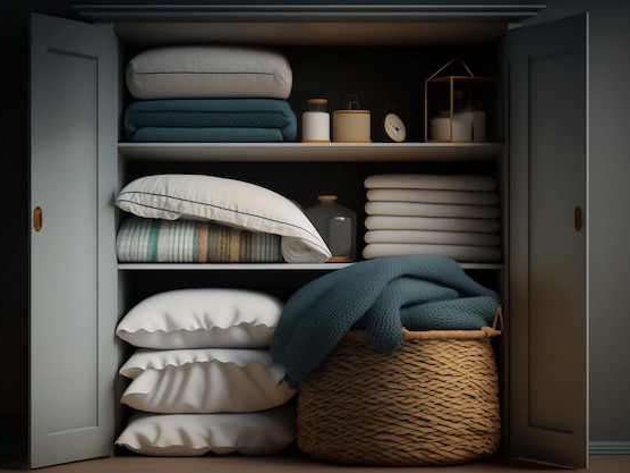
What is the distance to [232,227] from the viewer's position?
126 inches

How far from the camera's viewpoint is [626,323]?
3393mm

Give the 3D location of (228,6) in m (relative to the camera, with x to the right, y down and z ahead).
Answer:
(-0.29, -0.78, 3.08)

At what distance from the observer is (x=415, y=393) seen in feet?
9.64

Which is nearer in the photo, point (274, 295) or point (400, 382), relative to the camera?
point (400, 382)

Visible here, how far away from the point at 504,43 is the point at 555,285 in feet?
2.86

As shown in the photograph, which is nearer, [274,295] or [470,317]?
[470,317]

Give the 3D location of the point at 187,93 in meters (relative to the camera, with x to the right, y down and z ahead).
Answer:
(-0.46, -0.51, 3.24)

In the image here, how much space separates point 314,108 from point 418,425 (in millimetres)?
1215

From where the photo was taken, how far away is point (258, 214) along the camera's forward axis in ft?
10.1

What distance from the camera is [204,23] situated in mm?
3139

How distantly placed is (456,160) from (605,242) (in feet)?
2.10

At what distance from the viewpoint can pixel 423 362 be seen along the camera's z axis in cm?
295

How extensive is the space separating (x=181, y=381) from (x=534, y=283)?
1255mm

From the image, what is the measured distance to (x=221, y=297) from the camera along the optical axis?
3153 millimetres

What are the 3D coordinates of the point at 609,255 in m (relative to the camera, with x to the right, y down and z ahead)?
(1.10, 0.07, 3.39)

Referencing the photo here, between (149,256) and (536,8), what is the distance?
1.59 m

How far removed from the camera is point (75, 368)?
3.06 metres

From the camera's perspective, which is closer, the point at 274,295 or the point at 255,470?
the point at 255,470

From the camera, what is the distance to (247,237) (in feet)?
10.5

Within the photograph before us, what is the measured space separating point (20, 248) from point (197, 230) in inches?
29.3
